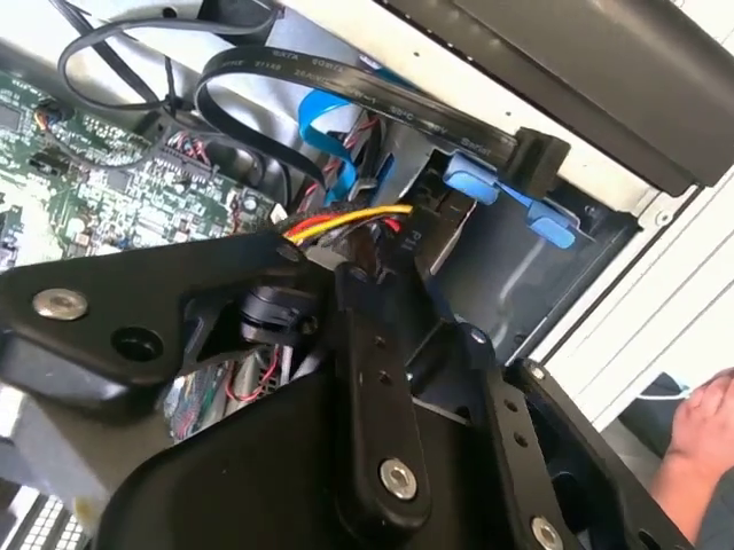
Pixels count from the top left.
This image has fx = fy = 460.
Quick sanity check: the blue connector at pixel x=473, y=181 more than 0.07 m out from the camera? Yes
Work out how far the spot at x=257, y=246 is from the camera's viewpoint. Depth: 0.106 m.
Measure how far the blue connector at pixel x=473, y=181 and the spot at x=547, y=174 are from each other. Close to 0.032 m.
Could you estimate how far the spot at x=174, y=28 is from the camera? Around 0.157 m.
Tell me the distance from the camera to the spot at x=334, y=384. I'd say 0.085 m.
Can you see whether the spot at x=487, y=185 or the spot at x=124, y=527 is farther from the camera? That would be the spot at x=487, y=185.
